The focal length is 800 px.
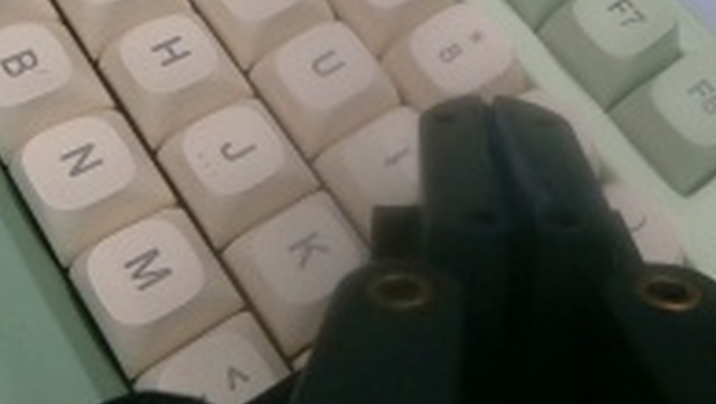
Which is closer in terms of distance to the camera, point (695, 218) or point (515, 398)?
point (515, 398)

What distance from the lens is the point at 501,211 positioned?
0.081 meters

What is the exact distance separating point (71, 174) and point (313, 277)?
0.036 metres

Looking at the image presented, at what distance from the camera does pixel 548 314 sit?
77 mm

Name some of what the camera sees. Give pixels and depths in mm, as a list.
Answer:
- keyboard (67, 49): 122 mm

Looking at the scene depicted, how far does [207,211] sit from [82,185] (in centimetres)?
1.7

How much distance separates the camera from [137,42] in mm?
122

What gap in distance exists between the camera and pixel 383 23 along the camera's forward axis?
12.7 centimetres

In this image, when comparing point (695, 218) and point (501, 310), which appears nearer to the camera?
point (501, 310)

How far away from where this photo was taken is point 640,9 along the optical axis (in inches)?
4.96

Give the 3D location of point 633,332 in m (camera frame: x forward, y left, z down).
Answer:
(0.067, -0.023, 0.011)

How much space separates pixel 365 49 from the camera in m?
0.125

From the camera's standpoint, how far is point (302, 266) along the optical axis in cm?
11.1

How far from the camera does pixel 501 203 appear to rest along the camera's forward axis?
0.082 m

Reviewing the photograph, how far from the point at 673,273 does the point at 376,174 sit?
0.172ft

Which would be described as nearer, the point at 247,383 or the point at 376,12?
the point at 247,383

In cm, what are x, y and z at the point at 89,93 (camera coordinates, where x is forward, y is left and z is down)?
(12.0, 3.9, -1.6)

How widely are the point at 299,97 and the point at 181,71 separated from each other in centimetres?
1.8
